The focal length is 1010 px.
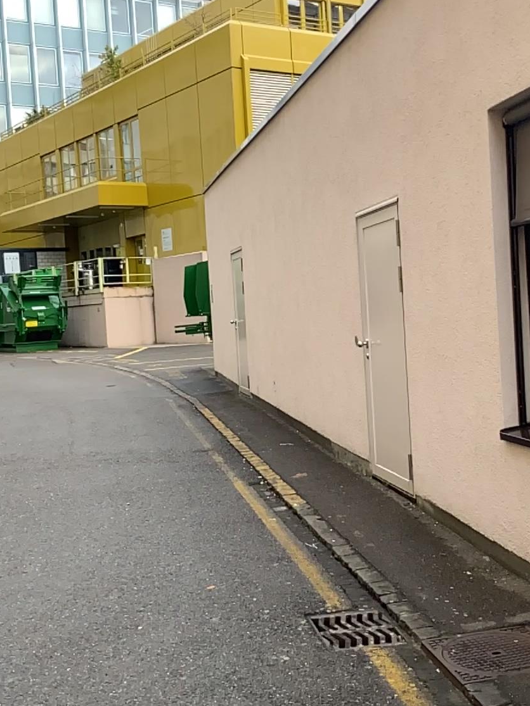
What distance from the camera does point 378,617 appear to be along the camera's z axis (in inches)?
194

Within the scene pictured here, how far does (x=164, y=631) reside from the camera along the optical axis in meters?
4.84

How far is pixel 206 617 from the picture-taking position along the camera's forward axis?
5039 millimetres

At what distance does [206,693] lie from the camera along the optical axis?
4084 mm
